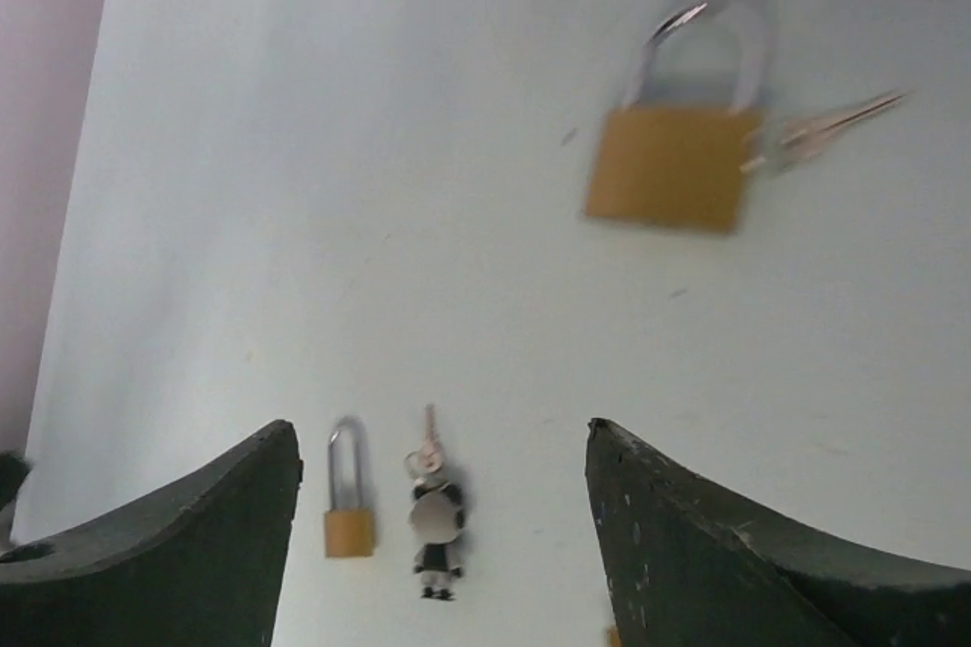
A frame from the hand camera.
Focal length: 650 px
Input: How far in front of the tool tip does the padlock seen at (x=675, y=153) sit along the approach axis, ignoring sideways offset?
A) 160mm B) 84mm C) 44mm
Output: A) 160mm
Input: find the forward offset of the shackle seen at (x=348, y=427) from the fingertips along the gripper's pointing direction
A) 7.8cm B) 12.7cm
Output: B) 12.7cm
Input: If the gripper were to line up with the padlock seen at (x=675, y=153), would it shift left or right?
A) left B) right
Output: B) right
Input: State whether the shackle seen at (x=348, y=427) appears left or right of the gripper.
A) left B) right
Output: A) left
